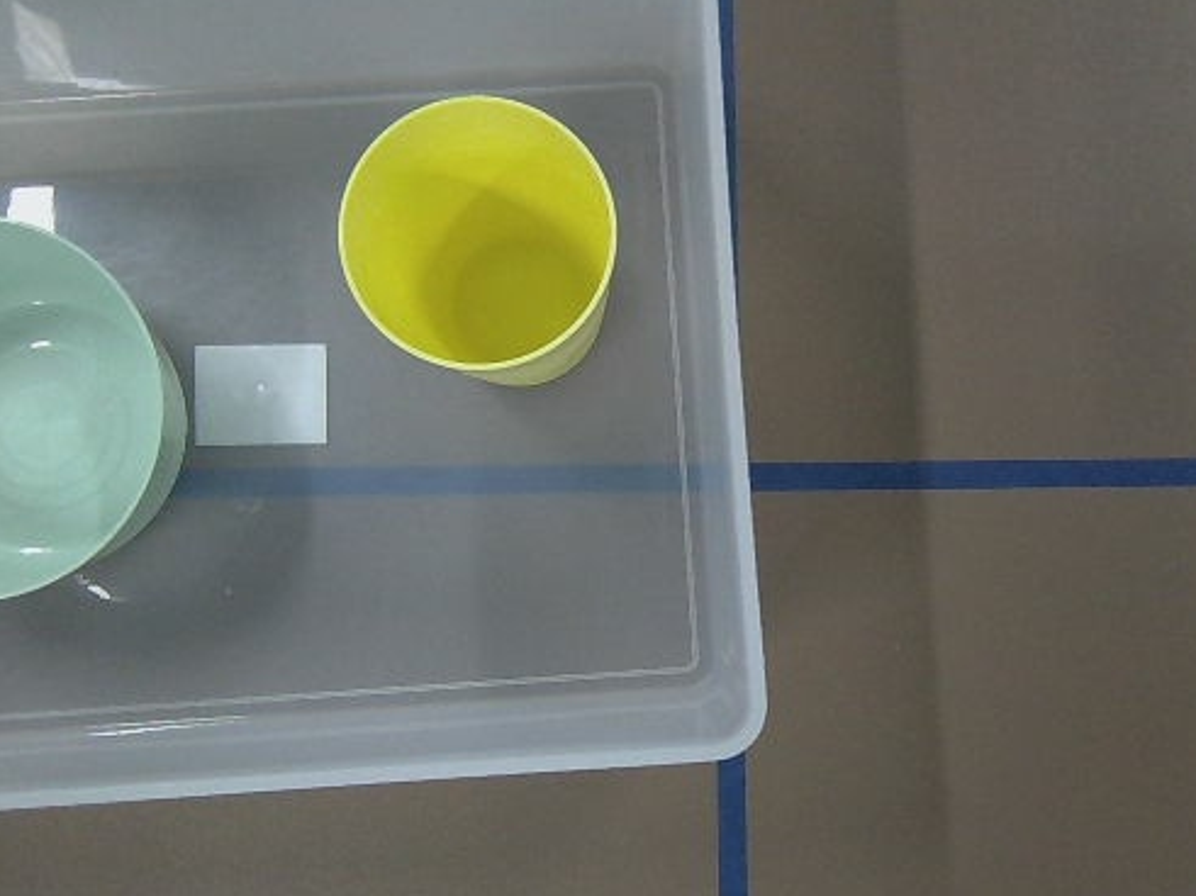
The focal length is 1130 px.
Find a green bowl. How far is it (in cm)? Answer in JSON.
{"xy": [64, 405], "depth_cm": 39.1}
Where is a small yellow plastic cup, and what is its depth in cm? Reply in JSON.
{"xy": [481, 217], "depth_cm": 37.7}
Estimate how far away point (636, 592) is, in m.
0.397
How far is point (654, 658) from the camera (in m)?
0.396
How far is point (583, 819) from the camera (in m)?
0.394
